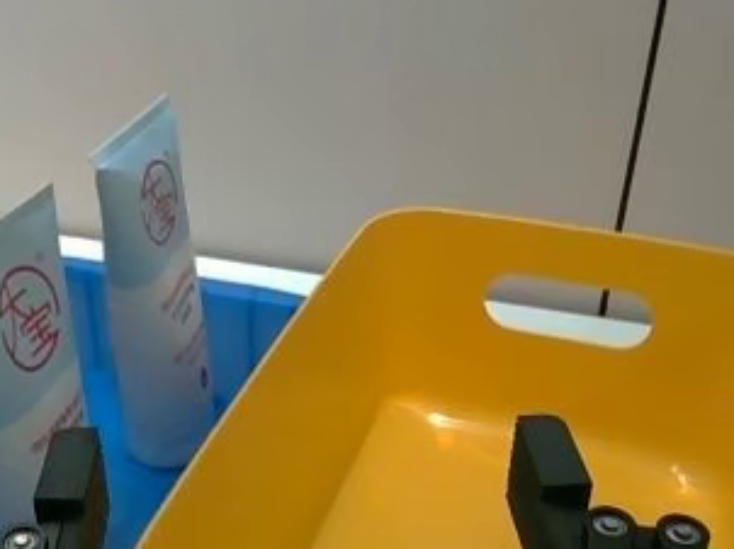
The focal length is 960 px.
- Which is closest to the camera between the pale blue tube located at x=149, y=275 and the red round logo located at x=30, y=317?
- The red round logo
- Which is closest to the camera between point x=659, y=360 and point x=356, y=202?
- Point x=659, y=360
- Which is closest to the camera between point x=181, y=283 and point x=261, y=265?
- Point x=181, y=283
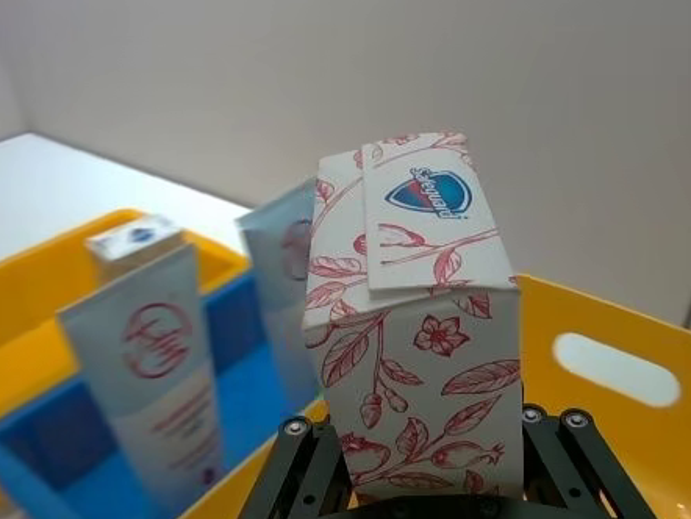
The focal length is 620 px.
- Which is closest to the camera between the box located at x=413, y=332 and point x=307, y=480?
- The box located at x=413, y=332
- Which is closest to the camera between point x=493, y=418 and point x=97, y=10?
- Point x=493, y=418
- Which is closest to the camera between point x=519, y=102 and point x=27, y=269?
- Point x=519, y=102
